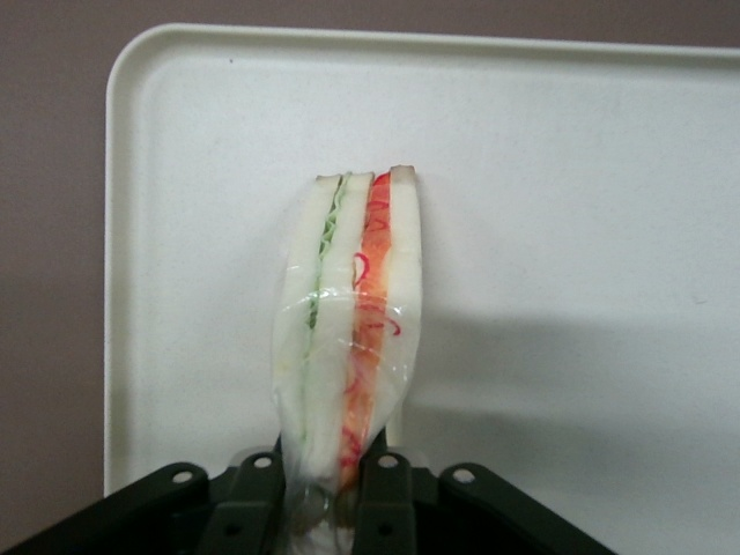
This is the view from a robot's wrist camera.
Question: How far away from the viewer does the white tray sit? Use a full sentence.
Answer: In this image, the depth of the white tray is roughly 8.4 inches.

